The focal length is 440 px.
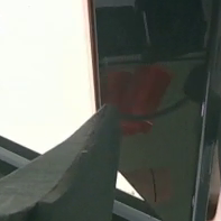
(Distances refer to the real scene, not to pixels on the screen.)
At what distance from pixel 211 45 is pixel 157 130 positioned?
0.048 meters

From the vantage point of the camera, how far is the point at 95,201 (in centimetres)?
10.3

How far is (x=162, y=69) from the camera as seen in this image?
6.13 inches

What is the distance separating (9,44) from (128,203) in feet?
0.367

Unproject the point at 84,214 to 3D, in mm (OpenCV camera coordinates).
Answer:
(-5, 20, 90)

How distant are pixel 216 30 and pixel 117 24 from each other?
43mm

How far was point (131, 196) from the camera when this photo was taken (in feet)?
0.841

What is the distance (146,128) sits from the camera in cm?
17.7

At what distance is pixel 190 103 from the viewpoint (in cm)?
15.2

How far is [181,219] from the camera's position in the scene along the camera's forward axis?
0.624 feet

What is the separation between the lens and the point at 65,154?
102mm

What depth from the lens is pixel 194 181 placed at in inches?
6.72

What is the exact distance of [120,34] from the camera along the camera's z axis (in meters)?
0.164

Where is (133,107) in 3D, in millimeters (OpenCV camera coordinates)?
(9, -2, 177)

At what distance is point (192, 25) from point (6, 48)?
0.420 feet

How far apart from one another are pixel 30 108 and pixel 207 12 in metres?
0.147

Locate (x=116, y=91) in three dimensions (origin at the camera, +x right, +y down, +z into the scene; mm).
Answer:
(3, -8, 181)
